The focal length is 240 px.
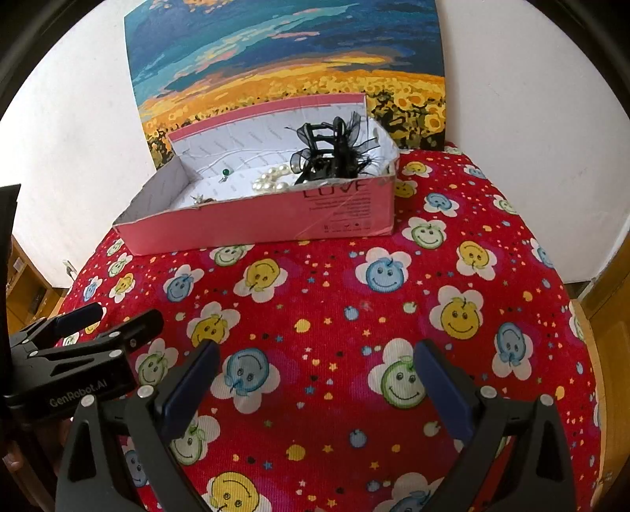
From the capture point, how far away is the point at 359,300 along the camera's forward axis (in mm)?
152

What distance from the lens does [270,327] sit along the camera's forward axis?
147mm

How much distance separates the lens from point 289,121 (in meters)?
0.255

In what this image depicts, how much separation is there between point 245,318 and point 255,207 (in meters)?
0.078

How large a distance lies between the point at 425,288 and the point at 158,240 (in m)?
0.236

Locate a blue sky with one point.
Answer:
[282,56]

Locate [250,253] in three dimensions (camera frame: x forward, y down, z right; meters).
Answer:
(0.195, -0.017, -0.054)

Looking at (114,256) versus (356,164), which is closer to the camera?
(356,164)

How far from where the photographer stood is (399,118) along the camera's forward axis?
0.277 meters

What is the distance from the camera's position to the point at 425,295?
0.145m

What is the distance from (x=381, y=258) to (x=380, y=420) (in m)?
0.110

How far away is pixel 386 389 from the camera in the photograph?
0.365ft

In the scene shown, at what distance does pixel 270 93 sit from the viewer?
27.0 cm

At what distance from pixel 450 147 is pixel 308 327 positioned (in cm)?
36.1

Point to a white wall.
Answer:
(512, 118)

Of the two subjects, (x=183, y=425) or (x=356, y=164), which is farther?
(x=356, y=164)

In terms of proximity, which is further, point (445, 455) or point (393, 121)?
point (393, 121)

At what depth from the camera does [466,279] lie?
14.6 centimetres

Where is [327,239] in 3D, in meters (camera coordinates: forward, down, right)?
(0.190, -0.027, 0.009)
